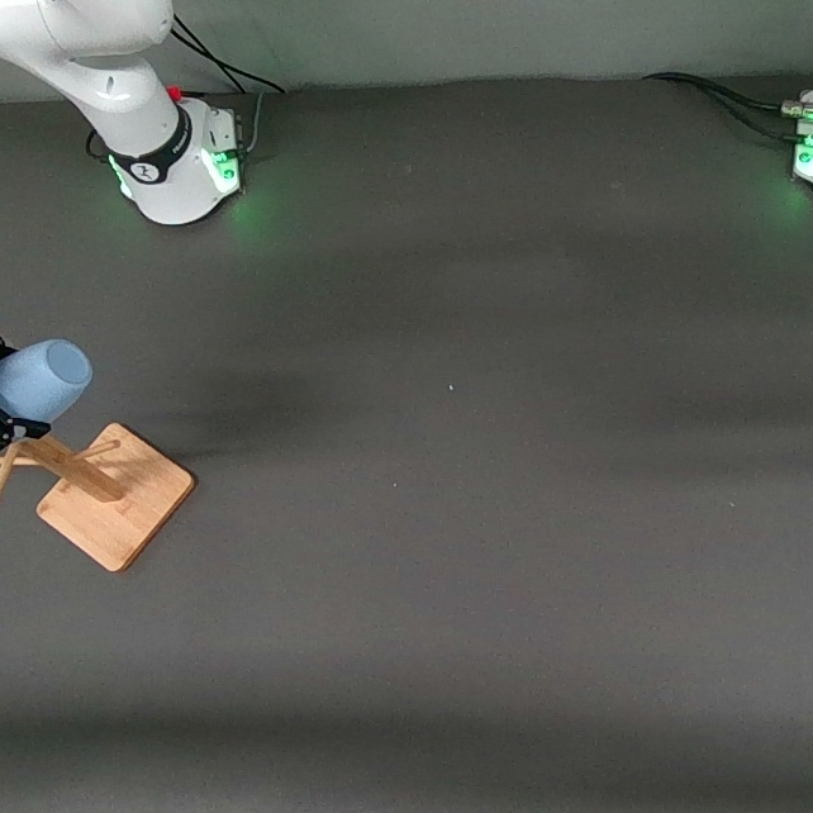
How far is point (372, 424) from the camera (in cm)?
114.0
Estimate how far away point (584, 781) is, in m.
0.968
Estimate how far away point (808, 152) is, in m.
1.234
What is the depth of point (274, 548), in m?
1.080
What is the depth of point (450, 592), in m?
1.053
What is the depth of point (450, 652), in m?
1.026
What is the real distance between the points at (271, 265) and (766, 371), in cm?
73.4
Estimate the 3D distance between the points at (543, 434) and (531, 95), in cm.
57.8
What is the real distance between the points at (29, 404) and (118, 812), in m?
0.510
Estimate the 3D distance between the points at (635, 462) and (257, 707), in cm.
57.0
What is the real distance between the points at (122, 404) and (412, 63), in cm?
70.0
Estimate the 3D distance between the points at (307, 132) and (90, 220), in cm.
36.1
